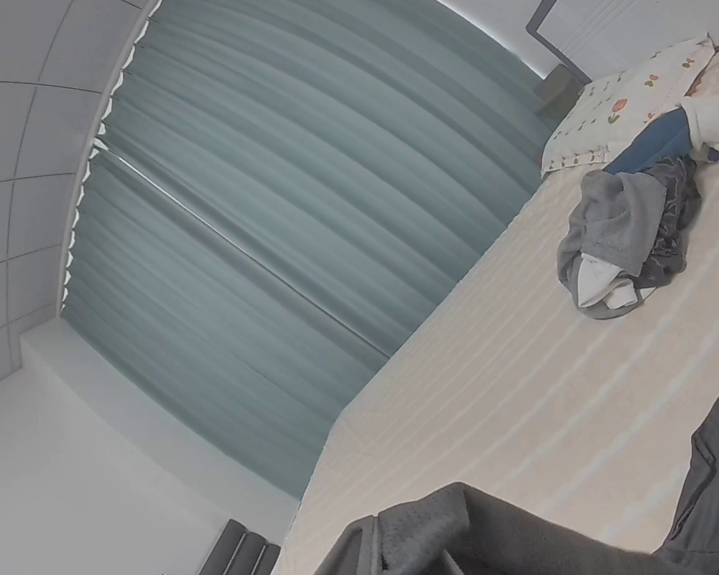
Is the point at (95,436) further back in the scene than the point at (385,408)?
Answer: yep
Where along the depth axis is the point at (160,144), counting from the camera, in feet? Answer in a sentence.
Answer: The camera is separated from the point at (160,144) by 6.0 ft.
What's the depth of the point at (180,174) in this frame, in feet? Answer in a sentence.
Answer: The camera is separated from the point at (180,174) by 6.0 ft.
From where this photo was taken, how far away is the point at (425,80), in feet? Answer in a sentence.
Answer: The estimated depth of the point at (425,80) from the camera is 4.9 ft.
